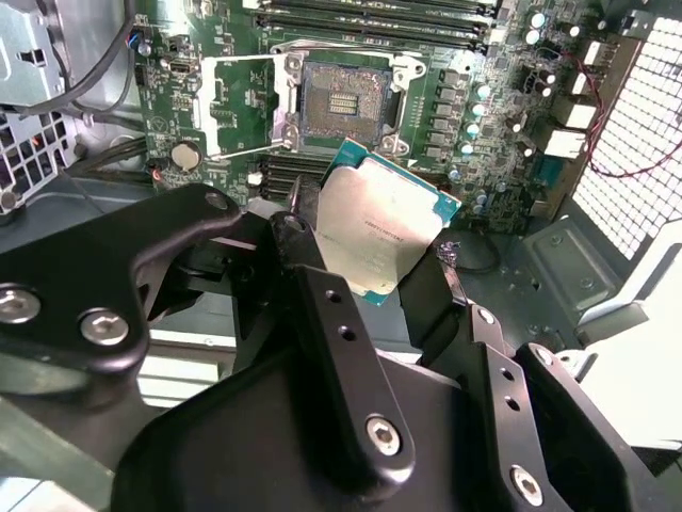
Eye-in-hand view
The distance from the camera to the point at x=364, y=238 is 0.146 metres.
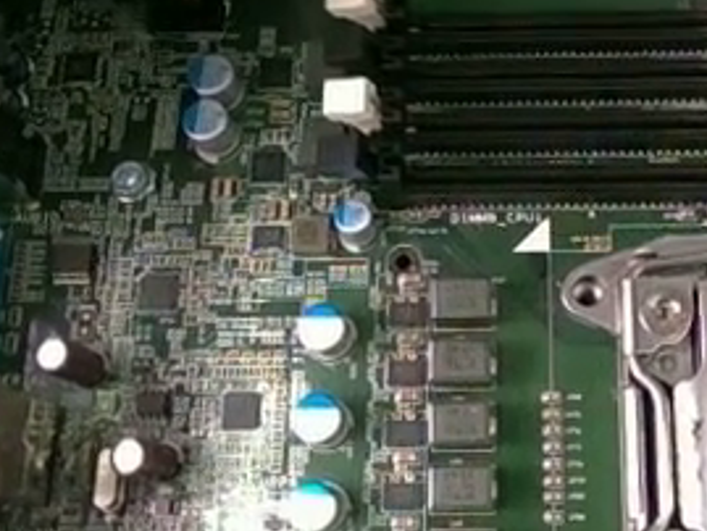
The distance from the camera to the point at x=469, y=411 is 0.168 metres.
